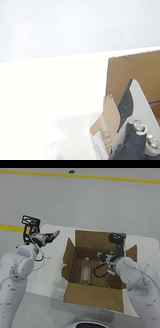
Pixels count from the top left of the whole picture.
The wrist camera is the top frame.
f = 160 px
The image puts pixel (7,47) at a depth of 4.3 feet.
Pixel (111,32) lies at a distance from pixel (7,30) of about 3.3 feet.
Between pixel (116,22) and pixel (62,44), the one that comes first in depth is pixel (62,44).
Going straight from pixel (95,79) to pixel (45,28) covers 3.7 feet.
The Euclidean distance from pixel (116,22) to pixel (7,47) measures 3.7 feet.
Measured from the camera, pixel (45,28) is 4.9 feet away.
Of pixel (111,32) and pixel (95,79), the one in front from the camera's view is pixel (95,79).
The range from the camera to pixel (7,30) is 4.6 feet.
